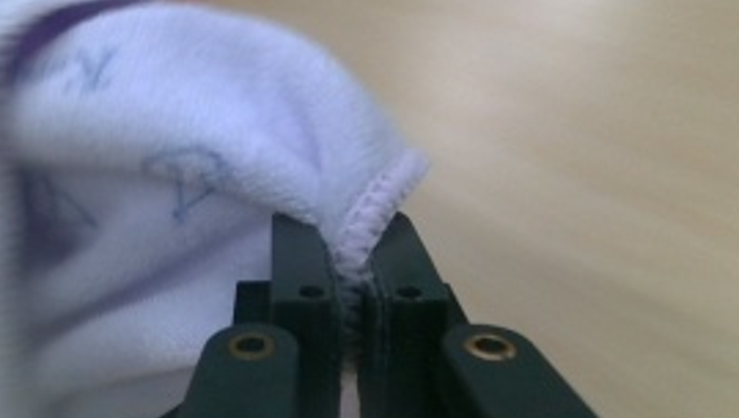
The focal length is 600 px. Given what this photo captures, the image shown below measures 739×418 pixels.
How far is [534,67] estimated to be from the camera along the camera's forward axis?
34.8 cm

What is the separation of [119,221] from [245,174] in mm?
33

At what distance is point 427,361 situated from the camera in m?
0.081

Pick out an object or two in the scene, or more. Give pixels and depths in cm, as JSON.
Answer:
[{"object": "cloth", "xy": [157, 144], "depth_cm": 10.4}]

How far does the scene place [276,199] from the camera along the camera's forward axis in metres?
0.106

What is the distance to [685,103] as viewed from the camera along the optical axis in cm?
31.5

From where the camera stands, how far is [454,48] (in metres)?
0.369

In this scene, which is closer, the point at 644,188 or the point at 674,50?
the point at 644,188

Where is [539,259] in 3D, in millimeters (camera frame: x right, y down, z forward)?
(66, 20, 248)

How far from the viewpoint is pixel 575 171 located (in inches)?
11.20

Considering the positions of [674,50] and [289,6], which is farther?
[289,6]

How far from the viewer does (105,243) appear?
0.119m

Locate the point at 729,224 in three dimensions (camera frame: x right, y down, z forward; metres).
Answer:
(0.140, 0.006, 0.257)

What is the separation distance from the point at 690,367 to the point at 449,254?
9.0 centimetres

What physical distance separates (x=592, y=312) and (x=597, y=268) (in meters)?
0.022

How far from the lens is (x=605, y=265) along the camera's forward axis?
0.805ft

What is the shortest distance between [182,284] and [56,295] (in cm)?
3.2

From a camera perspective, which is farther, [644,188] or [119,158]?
[644,188]
